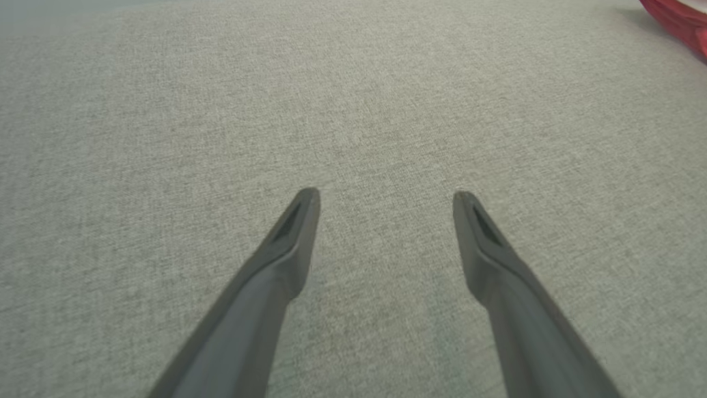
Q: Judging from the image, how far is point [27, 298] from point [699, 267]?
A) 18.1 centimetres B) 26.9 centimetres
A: B)
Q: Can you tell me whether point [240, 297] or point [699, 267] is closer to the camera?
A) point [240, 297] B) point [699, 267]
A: A)
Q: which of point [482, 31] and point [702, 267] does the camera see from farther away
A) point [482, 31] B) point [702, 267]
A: A)
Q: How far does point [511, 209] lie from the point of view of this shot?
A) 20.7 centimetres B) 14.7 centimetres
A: B)
